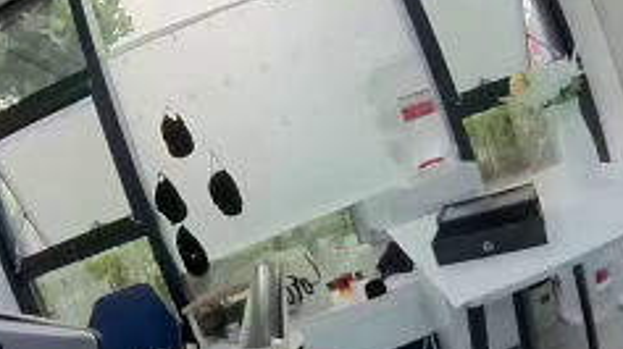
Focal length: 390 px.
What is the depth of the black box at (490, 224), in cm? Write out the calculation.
Physical span ≈ 23.3 cm
Opposite edges: (432, 239), (540, 212)
Span in the image = √((540 - 432)² + (239 - 212)²) = 111 px
Distance from the camera = focal length × physical span / span in the image = 390 × 23.3 / 111 = 81.9 cm
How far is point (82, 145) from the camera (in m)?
2.074
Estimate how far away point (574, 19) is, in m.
1.891
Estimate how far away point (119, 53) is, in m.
2.046
